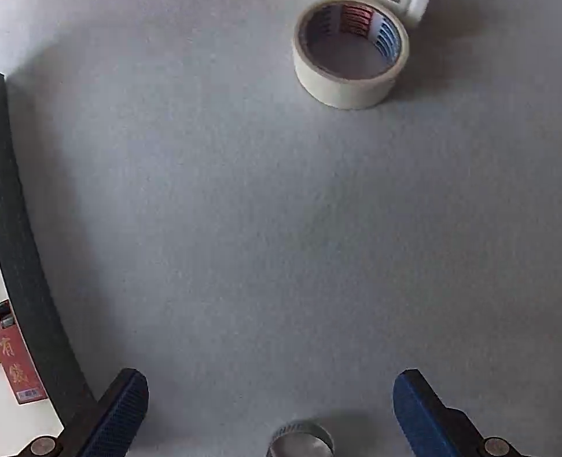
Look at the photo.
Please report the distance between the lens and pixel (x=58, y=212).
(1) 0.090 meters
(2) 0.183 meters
2
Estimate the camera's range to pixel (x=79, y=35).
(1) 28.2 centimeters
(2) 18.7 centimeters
2
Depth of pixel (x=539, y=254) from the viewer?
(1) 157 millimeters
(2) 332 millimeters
1
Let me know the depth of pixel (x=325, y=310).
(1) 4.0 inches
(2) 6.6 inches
2
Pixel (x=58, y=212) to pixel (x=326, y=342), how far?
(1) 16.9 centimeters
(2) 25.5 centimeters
1
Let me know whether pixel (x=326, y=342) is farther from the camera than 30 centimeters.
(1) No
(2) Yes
1
